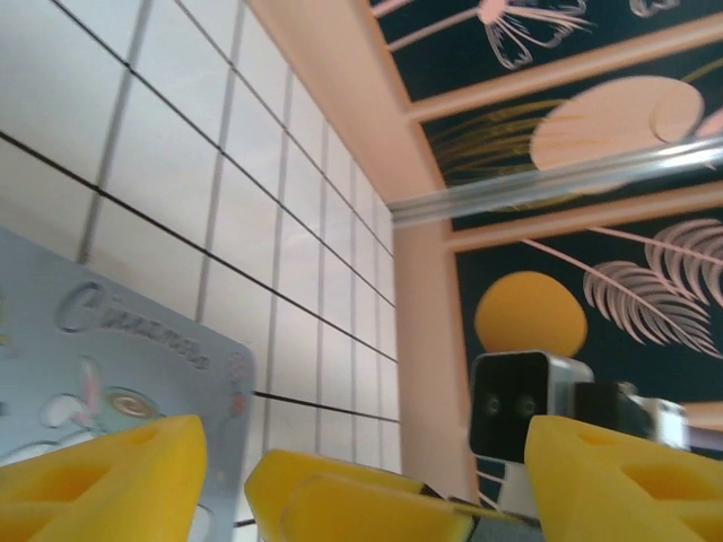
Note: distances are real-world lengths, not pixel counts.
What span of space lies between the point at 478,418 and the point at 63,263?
172 mm

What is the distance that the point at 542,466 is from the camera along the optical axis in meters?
0.087

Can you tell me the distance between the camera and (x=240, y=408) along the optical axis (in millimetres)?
246

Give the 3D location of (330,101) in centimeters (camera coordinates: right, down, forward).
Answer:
(-4.1, -24.8, 64.1)

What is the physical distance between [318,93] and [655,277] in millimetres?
606

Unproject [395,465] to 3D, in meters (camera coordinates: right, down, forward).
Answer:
(0.058, 0.302, 0.699)

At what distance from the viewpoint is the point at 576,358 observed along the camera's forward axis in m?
0.725

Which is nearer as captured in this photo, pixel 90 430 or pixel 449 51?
pixel 90 430

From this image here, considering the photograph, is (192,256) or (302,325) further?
(302,325)

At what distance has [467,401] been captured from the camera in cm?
76.6

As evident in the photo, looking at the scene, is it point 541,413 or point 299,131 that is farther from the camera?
point 299,131

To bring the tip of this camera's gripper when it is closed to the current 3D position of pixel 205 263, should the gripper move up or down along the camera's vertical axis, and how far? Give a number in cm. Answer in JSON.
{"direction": "up", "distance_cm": 4.2}

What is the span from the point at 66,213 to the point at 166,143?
0.107 meters

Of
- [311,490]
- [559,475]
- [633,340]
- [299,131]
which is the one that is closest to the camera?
[559,475]

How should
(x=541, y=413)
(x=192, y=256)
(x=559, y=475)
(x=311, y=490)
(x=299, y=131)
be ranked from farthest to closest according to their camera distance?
(x=299, y=131) > (x=192, y=256) > (x=541, y=413) > (x=311, y=490) > (x=559, y=475)

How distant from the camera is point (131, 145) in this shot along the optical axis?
30.0 cm

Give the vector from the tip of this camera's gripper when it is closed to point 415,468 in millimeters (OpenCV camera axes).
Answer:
(91, 289, 645)

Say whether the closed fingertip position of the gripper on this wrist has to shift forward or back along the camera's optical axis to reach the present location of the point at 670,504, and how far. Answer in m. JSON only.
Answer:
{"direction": "back", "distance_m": 0.034}

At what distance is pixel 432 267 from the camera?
0.879m

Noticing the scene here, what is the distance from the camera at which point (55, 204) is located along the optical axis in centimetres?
24.4

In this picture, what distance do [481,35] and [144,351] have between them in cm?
55.9

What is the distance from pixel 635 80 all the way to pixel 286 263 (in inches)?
22.24

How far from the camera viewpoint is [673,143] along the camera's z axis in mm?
754

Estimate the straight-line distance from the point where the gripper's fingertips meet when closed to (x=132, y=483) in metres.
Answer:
0.045

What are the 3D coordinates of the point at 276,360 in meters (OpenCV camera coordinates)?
(-0.079, 0.083, 0.426)

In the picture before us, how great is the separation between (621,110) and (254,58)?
55.9 centimetres

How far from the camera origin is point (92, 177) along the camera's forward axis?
268mm
